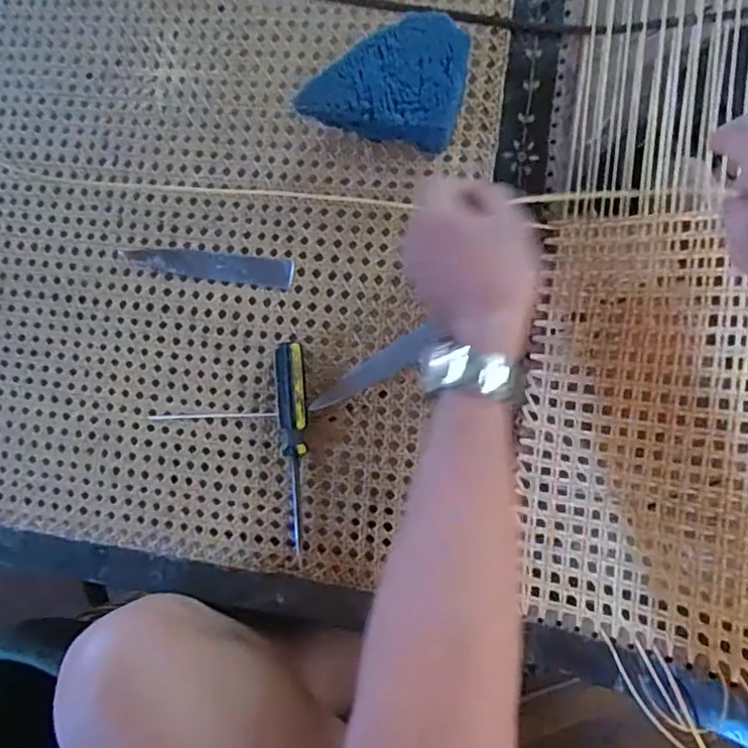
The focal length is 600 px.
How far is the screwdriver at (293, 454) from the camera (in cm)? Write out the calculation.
Opposite edges: (288, 341), (300, 551)
Physical size across the view ≈ 16.0 cm
Size in pixels = √((300 − 288)² + (551 − 341)²) = 210 px
Depth = focal length × physical size ÷ size in pixels = 600 × 16.0 ÷ 210 = 45.7 cm
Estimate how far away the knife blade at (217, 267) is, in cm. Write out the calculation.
Opposite edges: (120, 255), (294, 274)
Physical size across the view ≈ 14.1 cm
Size in pixels = √((294 − 120)² + (274 − 255)²) = 175 px
Depth = focal length × physical size ÷ size in pixels = 600 × 14.1 ÷ 175 = 48.3 cm
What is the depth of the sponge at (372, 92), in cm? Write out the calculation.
Opposite edges: (294, 97), (464, 97)
Physical size across the view ≈ 12.6 cm
Size in pixels = 464 − 294 = 170 px
Depth = focal length × physical size ÷ size in pixels = 600 × 12.6 ÷ 170 = 44.5 cm
